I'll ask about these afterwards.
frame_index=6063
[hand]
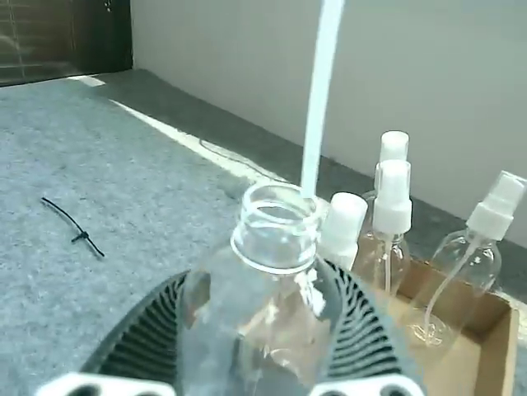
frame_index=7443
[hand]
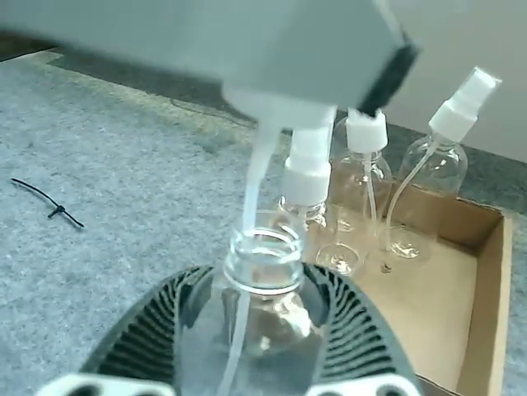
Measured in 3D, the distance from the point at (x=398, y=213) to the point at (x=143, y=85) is 41 cm.
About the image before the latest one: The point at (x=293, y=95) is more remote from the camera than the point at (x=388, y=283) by 28 cm.
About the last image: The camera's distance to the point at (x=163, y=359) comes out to 8 cm.
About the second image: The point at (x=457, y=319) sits 25 cm from the camera.
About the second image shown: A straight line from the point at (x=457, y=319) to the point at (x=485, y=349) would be 5 cm long.
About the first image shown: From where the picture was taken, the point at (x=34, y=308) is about 27 cm away.
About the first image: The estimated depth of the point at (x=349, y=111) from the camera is 49 cm.
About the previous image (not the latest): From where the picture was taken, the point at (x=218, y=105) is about 63 cm away.
